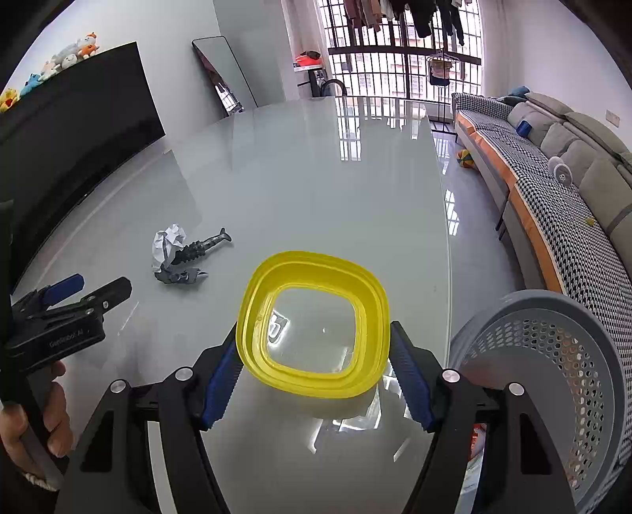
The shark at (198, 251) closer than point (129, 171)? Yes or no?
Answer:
yes
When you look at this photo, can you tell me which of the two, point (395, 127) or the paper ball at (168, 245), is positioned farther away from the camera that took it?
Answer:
point (395, 127)
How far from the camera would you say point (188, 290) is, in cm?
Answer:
20.1cm
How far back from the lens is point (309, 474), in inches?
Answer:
3.8in
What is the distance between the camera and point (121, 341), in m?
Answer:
0.170m
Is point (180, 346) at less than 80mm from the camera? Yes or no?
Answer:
no
